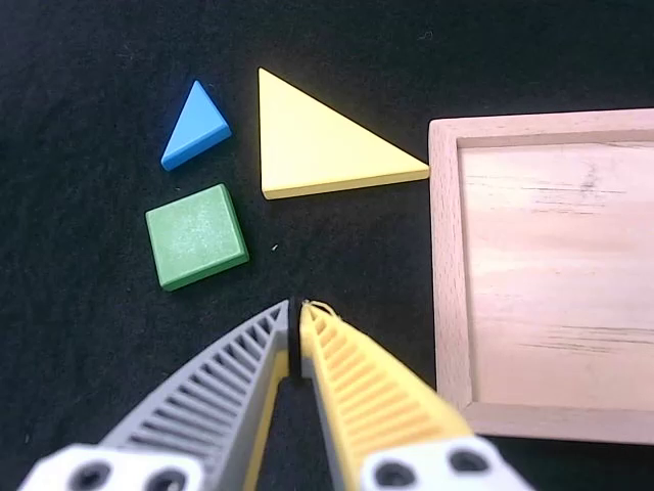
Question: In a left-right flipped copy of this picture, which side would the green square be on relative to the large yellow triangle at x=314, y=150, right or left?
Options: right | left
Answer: right

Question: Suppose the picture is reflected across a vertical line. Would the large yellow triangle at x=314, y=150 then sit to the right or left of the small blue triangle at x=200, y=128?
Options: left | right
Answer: left

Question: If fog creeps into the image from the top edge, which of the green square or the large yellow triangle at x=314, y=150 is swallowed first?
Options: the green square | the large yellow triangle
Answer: the large yellow triangle

